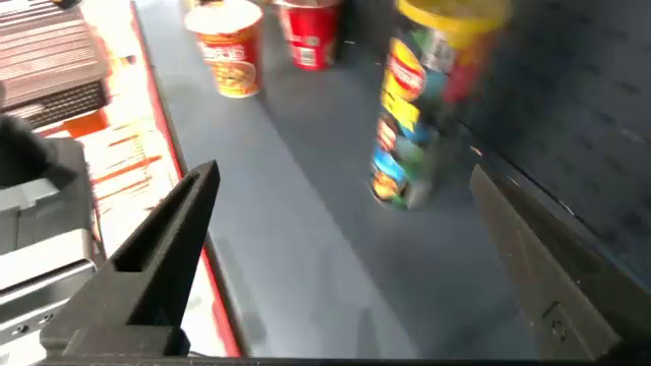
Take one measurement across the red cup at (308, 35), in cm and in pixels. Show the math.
Actual span: about 7.9 cm
Edges: (285, 35), (336, 35)
Apparent span = 336 - 285 = 51 px
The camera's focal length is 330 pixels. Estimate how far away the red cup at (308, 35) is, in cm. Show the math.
Depth = focal length * actual span / apparent span = 330 * 7.9 / 51 = 51.1 cm
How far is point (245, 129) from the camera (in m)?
0.45
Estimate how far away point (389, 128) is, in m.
0.29
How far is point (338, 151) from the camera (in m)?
0.42
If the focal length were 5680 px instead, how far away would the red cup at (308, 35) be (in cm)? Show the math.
Depth = focal length * actual span / apparent span = 5680 * 7.9 / 51 = 879.8 cm
